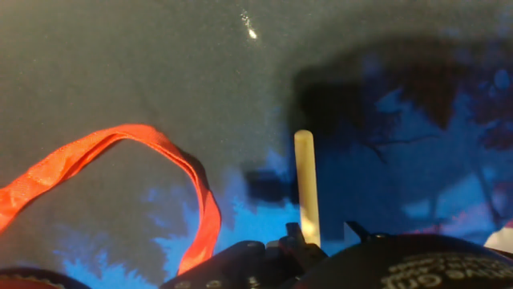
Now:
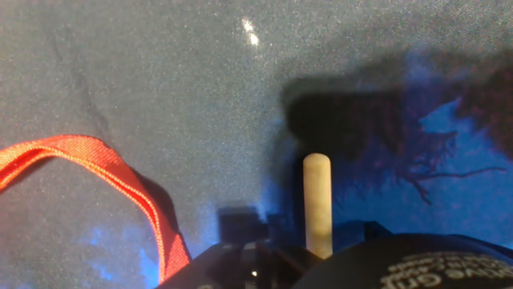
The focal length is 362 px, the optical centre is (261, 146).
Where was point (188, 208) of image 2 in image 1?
[215, 172]
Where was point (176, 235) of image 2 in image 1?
[208, 192]
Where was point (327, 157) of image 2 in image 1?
[311, 133]
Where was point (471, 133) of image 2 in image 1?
[412, 111]
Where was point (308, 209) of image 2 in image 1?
[299, 169]
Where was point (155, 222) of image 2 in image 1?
[195, 180]
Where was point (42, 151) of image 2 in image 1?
[117, 135]
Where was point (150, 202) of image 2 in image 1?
[191, 166]
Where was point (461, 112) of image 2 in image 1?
[403, 96]
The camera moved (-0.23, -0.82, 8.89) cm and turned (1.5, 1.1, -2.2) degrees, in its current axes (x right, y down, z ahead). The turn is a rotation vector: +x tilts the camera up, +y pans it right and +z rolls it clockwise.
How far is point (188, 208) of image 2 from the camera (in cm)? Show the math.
In image 1: (215, 172)
Lens distortion: small
Without the rotation = (215, 172) rotated by (-1.5, -1.1, 2.2) degrees = (207, 180)
Shift in y = 180 - 208 = -28 px
Pixels from centre = 180 - 146 = 34 px
Depth = (focal length * move down - pixels from centre * move ahead) / shift = (362 * (-0.82) - 34 * 8.89) / (-28) = (-296.84 - 302.26) / (-28) = -599.1 / (-28) = 21.4 cm
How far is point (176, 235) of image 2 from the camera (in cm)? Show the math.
In image 1: (208, 192)
Lens distortion: small
Without the rotation = (208, 192) rotated by (-1.5, -1.1, 2.2) degrees = (199, 200)
Shift in y = 200 - 235 = -35 px
Pixels from centre = 200 - 146 = 54 px
Depth = (focal length * move down - pixels from centre * move ahead) / shift = (362 * (-0.82) - 54 * 8.89) / (-35) = (-296.84 - 480.06) / (-35) = -776.9 / (-35) = 22.2 cm
